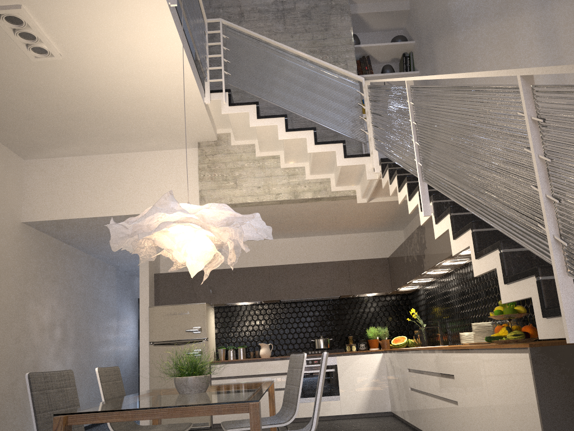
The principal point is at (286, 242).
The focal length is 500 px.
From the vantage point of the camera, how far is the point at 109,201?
6179mm

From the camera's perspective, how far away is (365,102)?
5.23 meters

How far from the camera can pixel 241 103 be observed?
531 centimetres

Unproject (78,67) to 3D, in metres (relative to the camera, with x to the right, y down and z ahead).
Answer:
(-1.86, -1.57, 4.44)

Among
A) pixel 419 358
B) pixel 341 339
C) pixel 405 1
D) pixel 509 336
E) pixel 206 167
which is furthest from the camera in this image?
pixel 341 339

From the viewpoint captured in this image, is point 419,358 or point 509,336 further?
point 419,358

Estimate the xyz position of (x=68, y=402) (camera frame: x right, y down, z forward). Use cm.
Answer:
(-134, 98, 305)

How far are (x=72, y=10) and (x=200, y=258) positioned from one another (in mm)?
2166

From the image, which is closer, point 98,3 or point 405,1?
point 98,3

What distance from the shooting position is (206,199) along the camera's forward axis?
5.97 metres

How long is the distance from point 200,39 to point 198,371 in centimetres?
341

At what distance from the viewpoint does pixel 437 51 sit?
18.7 ft

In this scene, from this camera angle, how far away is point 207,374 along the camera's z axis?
3.23 meters

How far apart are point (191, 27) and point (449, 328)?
14.1ft

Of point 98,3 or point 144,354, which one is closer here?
point 98,3

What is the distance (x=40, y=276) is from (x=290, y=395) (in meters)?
4.38

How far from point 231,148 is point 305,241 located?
2.38 m

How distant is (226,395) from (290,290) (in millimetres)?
4614

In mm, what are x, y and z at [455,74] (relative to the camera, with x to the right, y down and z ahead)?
(852, -848, 2510)

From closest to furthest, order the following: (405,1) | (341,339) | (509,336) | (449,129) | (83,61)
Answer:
(449,129) < (509,336) < (83,61) < (405,1) < (341,339)

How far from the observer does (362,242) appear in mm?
7940

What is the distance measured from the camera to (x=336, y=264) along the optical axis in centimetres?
751

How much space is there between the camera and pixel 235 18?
21.3ft
